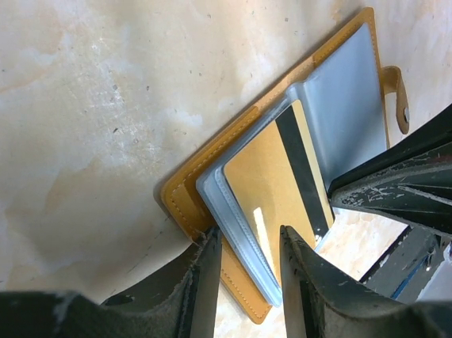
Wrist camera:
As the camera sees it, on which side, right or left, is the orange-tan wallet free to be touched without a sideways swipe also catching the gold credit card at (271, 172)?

left

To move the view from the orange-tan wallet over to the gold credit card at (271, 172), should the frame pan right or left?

right

